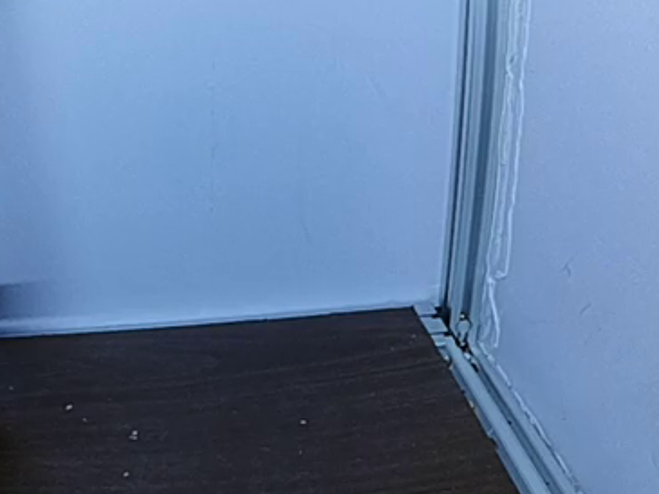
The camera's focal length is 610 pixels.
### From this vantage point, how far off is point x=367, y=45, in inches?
17.8

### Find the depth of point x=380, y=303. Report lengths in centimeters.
54.1

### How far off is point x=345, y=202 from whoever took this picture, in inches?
19.5

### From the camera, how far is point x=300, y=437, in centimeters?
37.3

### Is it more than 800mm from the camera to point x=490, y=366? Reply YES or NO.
NO

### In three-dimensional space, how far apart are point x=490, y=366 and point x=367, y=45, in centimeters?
26.7

